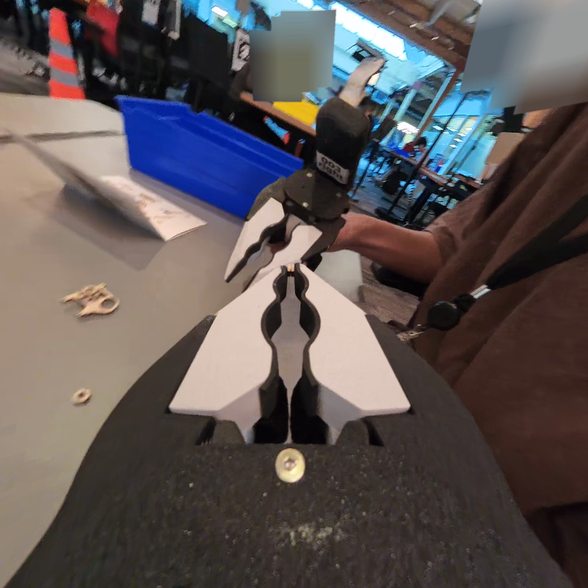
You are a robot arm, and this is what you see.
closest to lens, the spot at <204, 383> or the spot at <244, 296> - the spot at <204, 383>
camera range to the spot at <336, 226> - 264 millimeters
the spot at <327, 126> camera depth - 208 millimeters
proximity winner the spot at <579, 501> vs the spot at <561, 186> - the spot at <579, 501>
